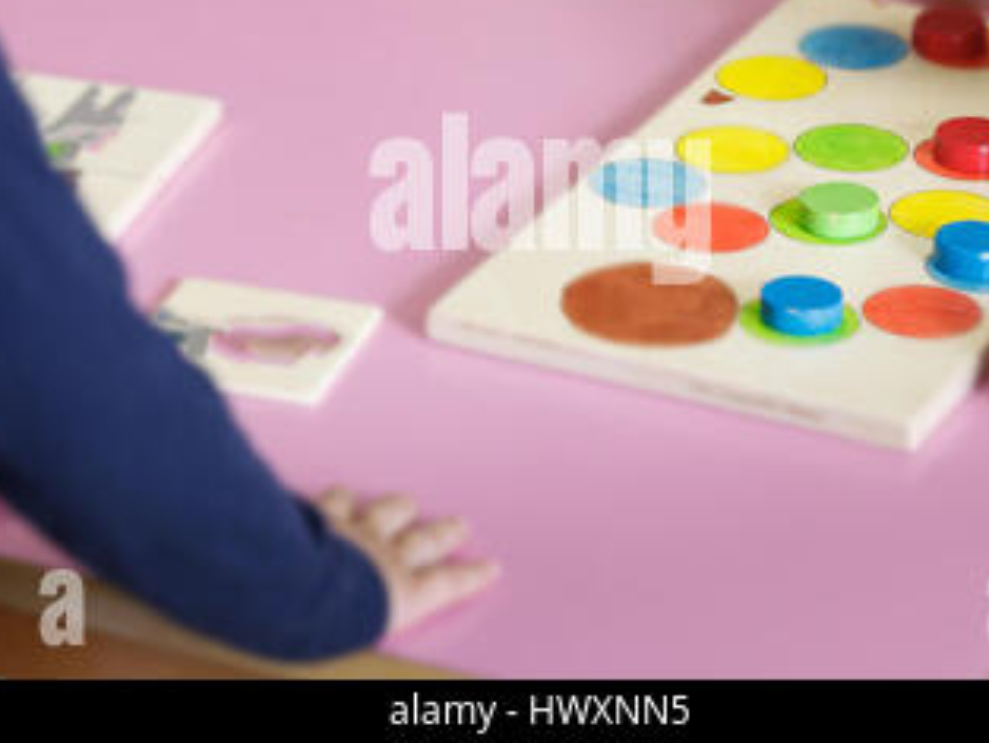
the colored bottle cap near x=804, y=305 depth from viewpoint: 4ft.
the printed picture card near x=266, y=336 depth (from camera): 4ft.
the wooden board near x=889, y=260 depth value: 4ft.
